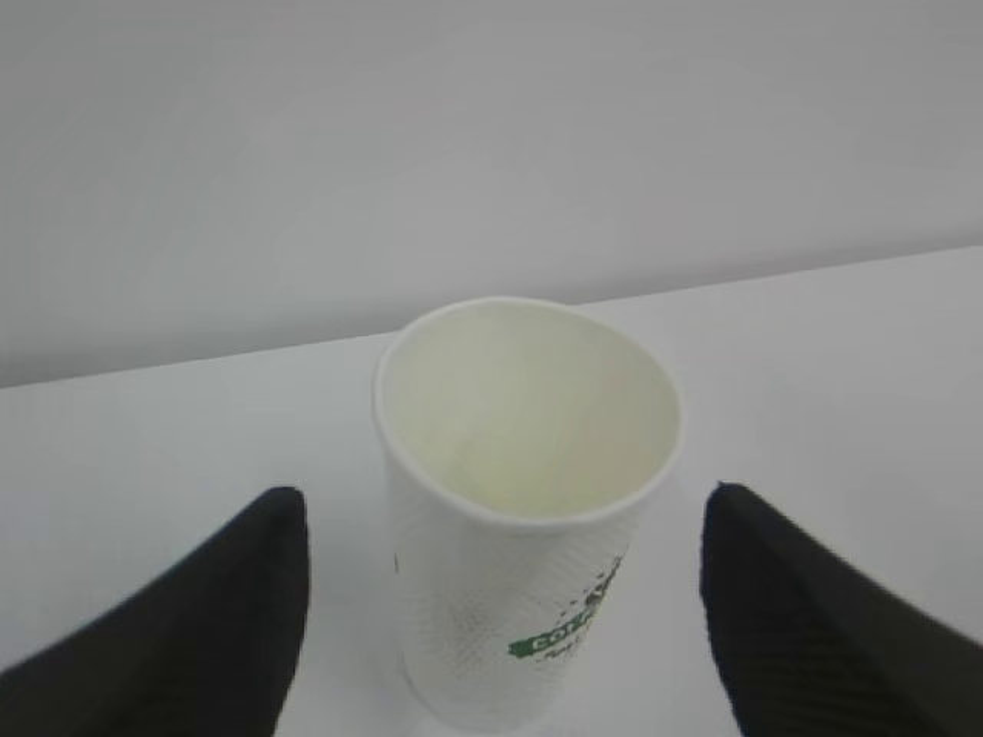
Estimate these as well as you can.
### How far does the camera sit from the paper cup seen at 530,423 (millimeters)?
It's 250 millimeters away.

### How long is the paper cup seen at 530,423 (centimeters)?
Maybe 11.9 centimeters.

